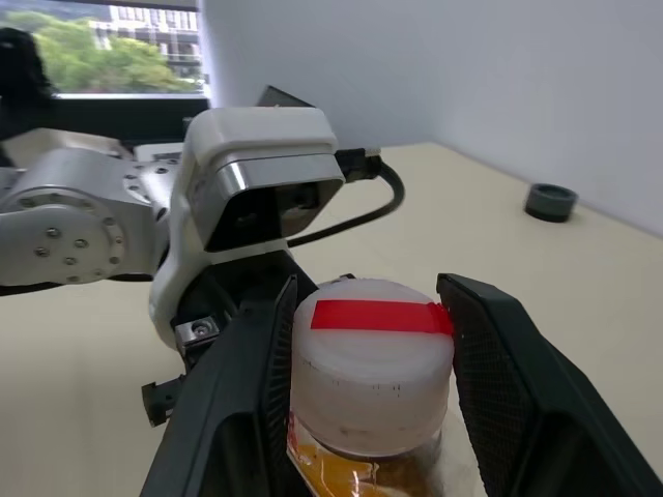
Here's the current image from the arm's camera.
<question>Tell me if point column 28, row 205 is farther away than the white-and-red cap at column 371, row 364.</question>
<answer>yes</answer>
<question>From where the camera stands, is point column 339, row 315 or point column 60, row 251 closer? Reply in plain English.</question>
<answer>Between point column 339, row 315 and point column 60, row 251, the one that comes first in depth is point column 339, row 315.</answer>
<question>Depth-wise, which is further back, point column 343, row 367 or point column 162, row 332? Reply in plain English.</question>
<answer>Of the pair point column 343, row 367 and point column 162, row 332, the one farther out is point column 162, row 332.</answer>
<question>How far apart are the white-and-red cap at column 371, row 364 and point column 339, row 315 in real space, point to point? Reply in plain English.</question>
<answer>In the real scene, the white-and-red cap at column 371, row 364 and point column 339, row 315 are separated by 1.6 centimetres, point to point.</answer>
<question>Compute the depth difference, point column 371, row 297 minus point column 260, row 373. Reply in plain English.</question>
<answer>The distance from the camera to point column 371, row 297 exceeds that to point column 260, row 373 by 3.8 centimetres.</answer>
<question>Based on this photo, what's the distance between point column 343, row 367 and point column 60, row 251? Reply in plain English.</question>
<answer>In the real scene, point column 343, row 367 and point column 60, row 251 are separated by 15.5 centimetres, point to point.</answer>
